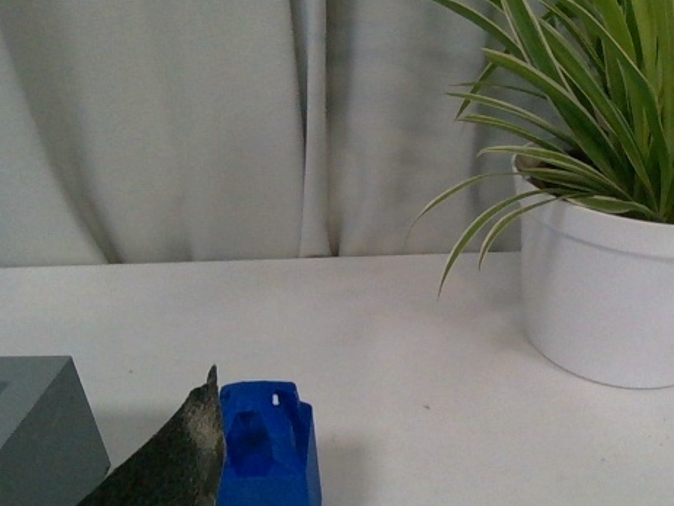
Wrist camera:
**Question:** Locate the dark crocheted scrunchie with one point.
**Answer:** Not in frame

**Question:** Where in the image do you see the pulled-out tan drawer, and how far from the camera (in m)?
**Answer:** Not in the image

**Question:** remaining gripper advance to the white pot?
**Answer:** 0.233 m

